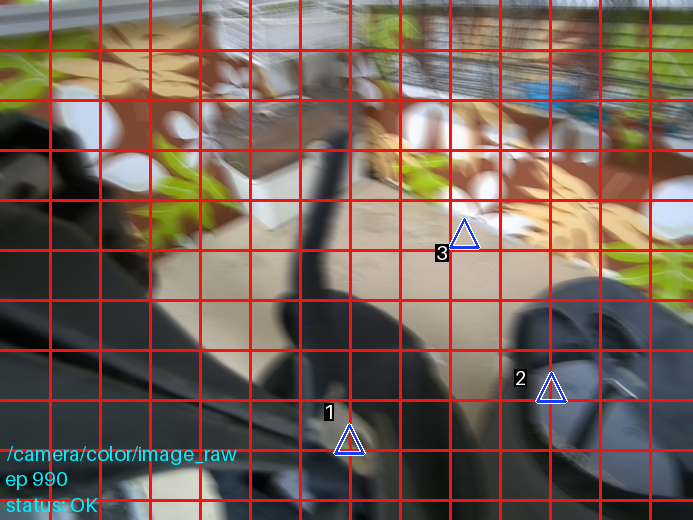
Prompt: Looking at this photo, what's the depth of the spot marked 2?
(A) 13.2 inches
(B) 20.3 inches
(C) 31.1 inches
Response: A

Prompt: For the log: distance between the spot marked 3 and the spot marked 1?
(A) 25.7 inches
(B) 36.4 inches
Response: A

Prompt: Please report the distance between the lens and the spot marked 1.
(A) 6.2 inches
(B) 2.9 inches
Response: B

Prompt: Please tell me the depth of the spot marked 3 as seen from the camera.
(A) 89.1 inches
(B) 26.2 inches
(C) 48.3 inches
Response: B

